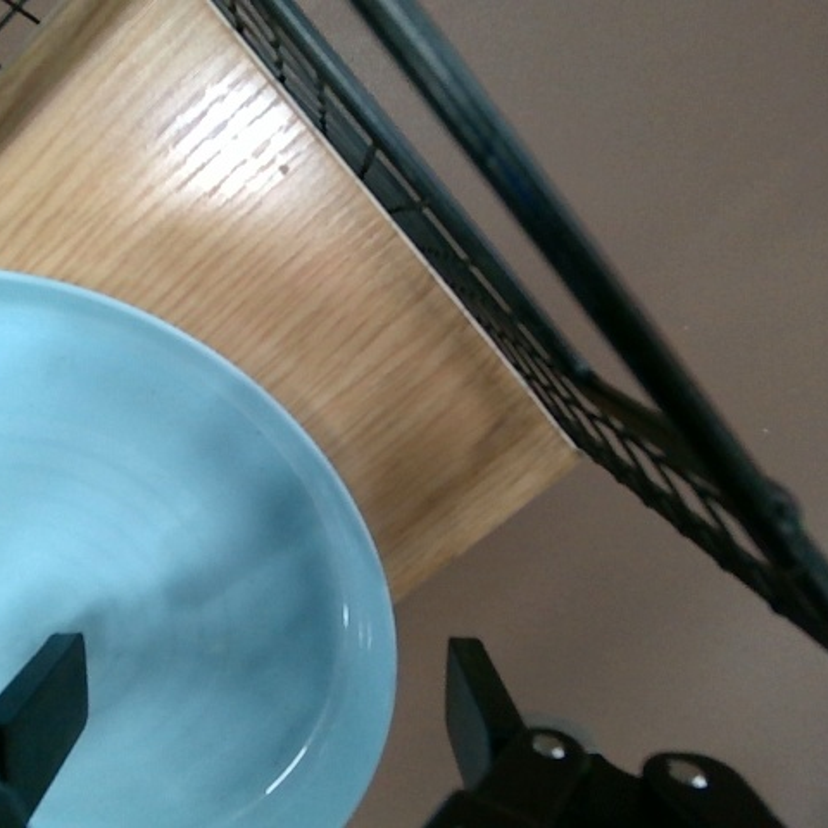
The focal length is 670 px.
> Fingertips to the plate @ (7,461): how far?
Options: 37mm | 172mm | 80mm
80mm
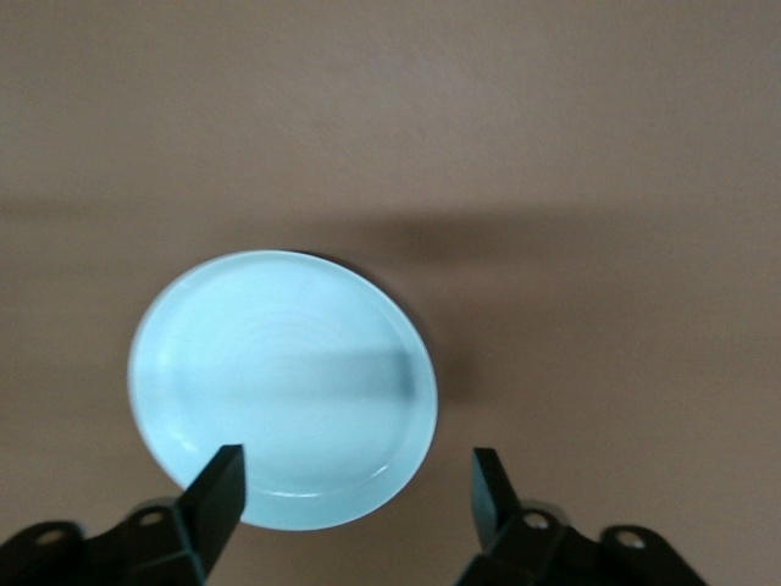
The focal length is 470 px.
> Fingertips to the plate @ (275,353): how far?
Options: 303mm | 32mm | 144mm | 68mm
144mm
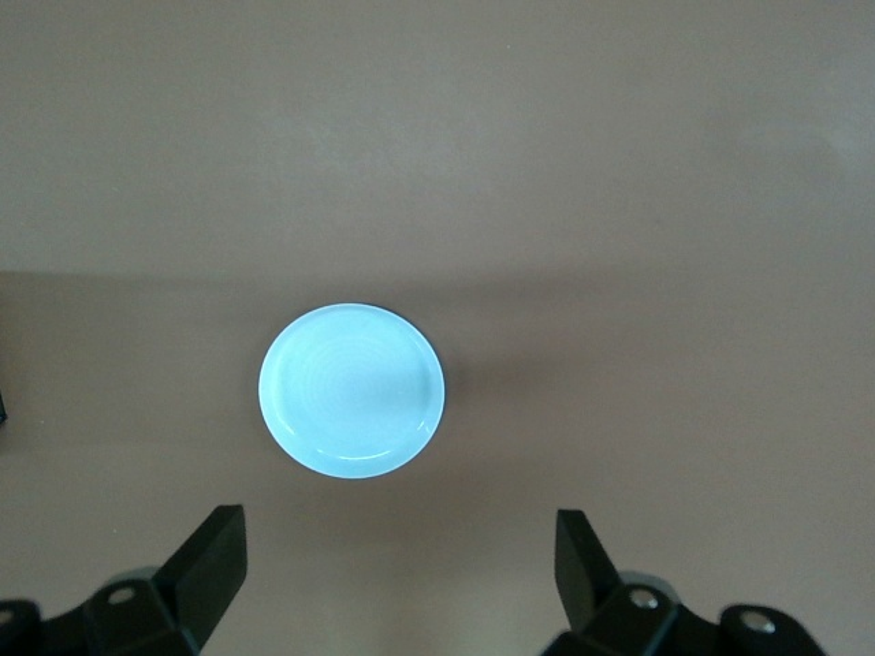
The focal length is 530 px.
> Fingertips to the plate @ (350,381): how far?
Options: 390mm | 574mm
390mm
